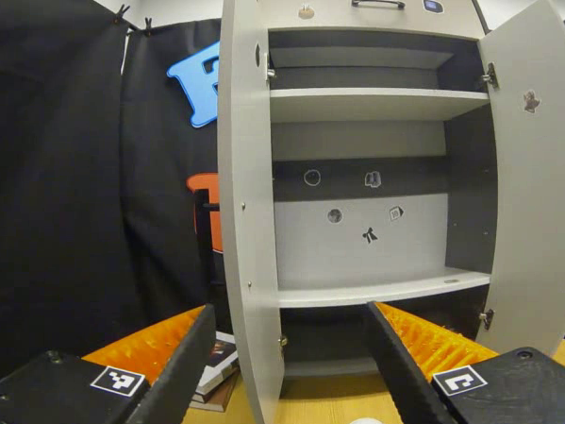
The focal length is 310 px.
From where the picture was taken, point (394, 136) is about 27.8 in away.
The 3D distance between the dark bar handle seen at (378, 5) and point (276, 369) comes to 31.4 in.
The nearer to the camera, of point (50, 169) and the dark bar handle seen at (378, 5), is the dark bar handle seen at (378, 5).
From the viewpoint of this photo, point (355, 175) is 28.4 in away.
As for point (233, 373) and point (151, 51), the farther away is point (151, 51).
